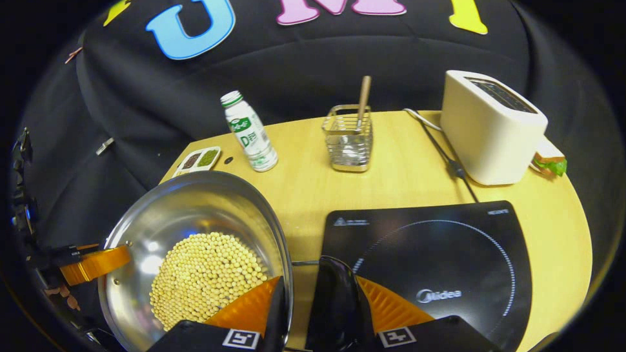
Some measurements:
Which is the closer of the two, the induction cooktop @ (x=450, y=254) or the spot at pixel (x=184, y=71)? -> Looks like the induction cooktop @ (x=450, y=254).
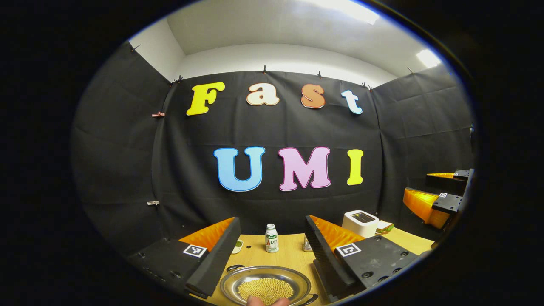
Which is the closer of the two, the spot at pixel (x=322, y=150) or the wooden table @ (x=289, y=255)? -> Looks like the wooden table @ (x=289, y=255).
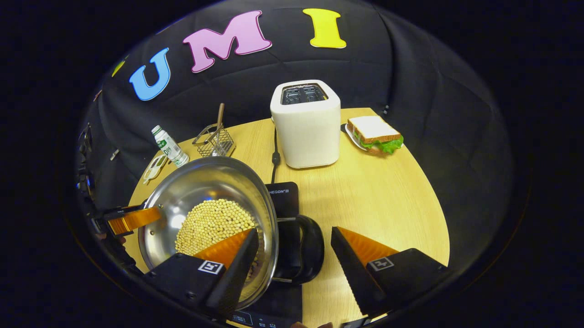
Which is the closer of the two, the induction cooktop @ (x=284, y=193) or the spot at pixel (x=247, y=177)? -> Looks like the spot at pixel (x=247, y=177).
